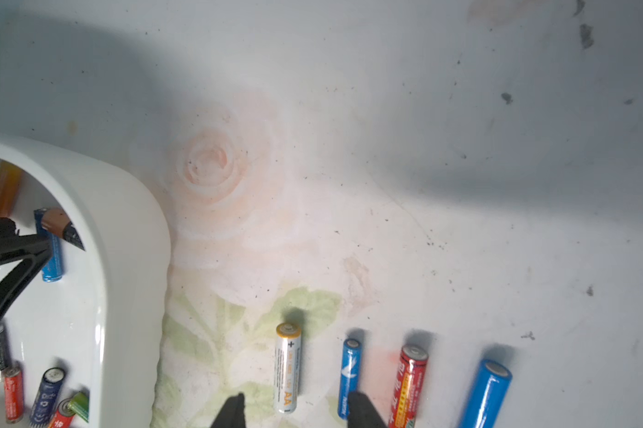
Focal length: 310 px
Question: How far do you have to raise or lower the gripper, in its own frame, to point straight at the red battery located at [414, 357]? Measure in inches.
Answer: It's 1.5 inches down in the gripper's frame.

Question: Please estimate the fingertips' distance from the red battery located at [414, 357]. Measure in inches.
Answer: 3.7 inches in a straight line.

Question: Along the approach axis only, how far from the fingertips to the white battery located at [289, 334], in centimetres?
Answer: 6.6 centimetres more.

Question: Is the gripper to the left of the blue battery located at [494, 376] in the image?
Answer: Yes.

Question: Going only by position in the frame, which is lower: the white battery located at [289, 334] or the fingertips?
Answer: The fingertips are lower in the frame.

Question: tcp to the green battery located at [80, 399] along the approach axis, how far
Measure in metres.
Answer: 0.084 metres ahead.

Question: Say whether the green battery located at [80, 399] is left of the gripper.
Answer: Yes.

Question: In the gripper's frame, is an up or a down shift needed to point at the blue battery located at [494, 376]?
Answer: Shift down.

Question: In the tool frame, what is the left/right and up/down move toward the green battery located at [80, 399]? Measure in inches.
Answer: Go 5.9 inches left and 4.5 inches down.

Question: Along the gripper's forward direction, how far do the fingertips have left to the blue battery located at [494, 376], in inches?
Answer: Around 1.7 inches forward.

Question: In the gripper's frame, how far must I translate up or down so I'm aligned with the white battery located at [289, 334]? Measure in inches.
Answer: Shift 1.5 inches down.

